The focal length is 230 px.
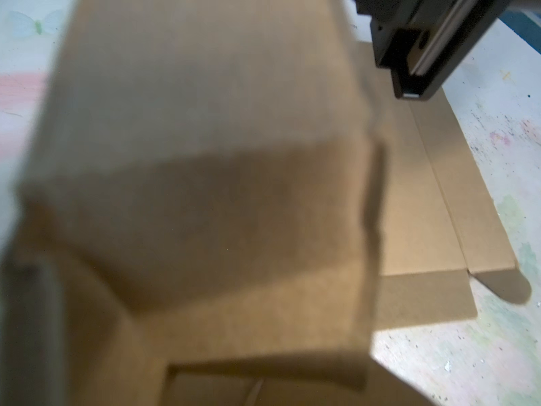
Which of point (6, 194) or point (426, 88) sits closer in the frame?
point (426, 88)

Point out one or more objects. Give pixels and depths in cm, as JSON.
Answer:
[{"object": "flat panel", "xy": [415, 210], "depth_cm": 19.7}]

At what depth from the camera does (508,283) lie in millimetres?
192

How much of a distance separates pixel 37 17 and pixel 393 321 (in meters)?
0.384

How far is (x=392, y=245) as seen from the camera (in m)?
0.183

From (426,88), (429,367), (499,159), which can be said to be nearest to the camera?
(426,88)

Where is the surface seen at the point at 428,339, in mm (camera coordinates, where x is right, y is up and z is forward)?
(119, -95, 161)

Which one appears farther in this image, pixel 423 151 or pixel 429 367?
pixel 423 151

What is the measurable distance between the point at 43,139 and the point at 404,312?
11.59 inches

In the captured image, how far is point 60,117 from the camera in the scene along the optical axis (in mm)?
183

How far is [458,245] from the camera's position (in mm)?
194

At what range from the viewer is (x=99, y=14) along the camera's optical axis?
0.233m

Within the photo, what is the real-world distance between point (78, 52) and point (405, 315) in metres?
0.339

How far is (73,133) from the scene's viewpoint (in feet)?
0.590

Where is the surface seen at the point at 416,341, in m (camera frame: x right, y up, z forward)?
(0.108, -0.096, 0.159)

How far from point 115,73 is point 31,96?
0.061 metres

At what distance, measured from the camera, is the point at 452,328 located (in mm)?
167

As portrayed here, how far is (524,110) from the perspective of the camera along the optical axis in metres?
0.300
